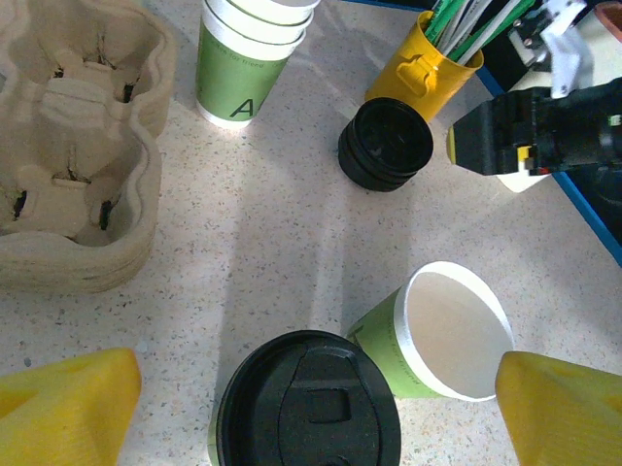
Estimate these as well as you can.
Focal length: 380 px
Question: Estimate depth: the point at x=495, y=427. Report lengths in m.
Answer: 0.336 m

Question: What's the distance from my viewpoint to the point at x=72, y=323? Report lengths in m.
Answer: 0.246 m

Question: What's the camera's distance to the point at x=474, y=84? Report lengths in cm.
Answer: 65.7 cm

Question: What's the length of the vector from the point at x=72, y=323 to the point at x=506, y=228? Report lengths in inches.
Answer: 19.1 in

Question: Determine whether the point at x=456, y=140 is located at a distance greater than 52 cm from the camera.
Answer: No

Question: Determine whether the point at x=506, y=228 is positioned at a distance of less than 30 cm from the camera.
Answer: No

